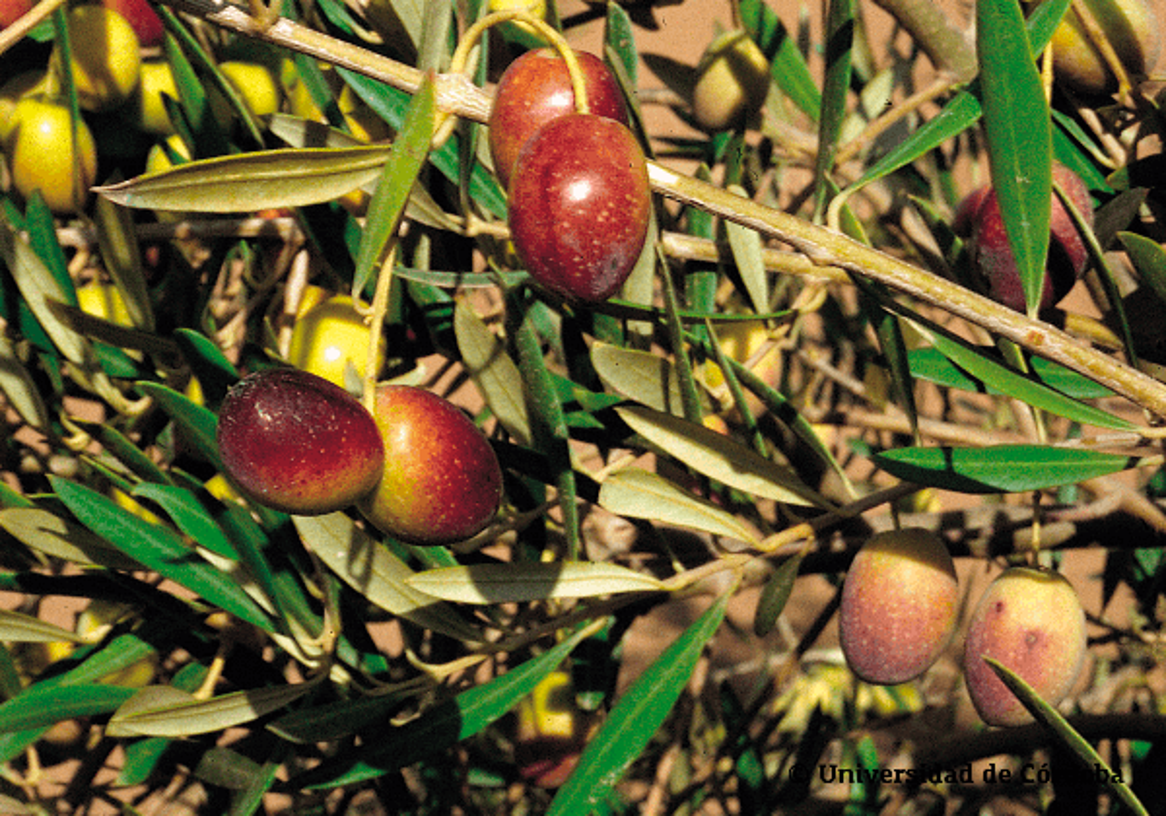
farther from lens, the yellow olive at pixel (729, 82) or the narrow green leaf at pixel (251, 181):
yellow olive
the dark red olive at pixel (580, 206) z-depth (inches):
7.6
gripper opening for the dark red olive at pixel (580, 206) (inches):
0.7
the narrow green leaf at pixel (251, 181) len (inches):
1.5
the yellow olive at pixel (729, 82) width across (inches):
0.6
